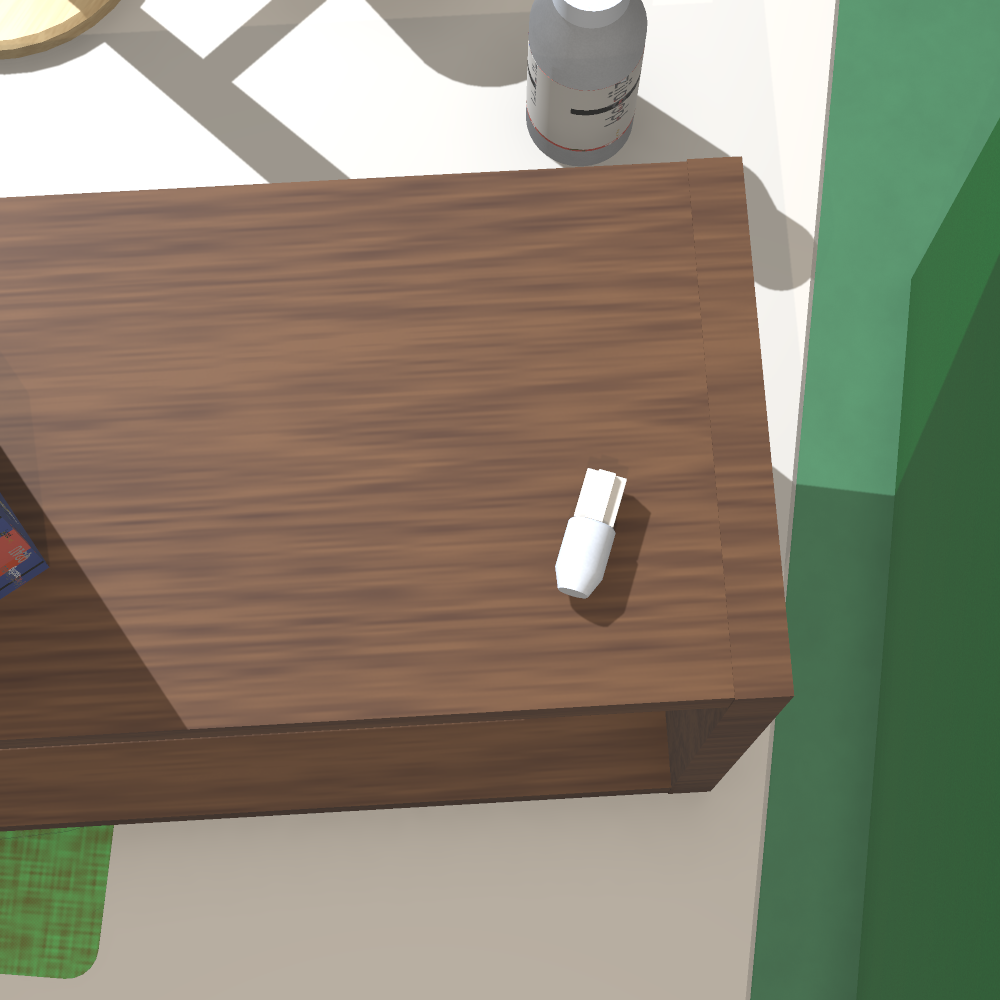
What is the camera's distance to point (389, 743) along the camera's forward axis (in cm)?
77.4

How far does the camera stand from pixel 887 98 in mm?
1745

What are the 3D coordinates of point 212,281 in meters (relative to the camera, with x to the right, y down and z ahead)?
(-0.085, -0.065, 0.599)

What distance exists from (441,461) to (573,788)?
22.6 cm

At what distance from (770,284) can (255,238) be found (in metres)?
0.30

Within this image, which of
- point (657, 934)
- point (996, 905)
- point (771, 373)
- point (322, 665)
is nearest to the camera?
point (322, 665)

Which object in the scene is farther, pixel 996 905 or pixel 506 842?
pixel 996 905

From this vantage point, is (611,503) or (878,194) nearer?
(611,503)

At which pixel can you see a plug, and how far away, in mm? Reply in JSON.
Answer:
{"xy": [589, 534], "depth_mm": 566}

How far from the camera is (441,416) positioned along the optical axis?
1.930ft

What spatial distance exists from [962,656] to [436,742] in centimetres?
62.8

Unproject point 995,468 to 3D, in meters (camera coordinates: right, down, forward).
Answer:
(0.315, -0.020, 1.280)

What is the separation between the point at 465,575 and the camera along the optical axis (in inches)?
22.68

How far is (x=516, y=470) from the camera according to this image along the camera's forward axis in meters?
0.58

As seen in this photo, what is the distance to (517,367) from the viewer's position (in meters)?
0.59

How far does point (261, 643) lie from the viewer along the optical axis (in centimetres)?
57.1

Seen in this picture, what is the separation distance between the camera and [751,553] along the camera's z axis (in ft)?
1.89

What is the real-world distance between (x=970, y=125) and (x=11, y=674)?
4.408 feet
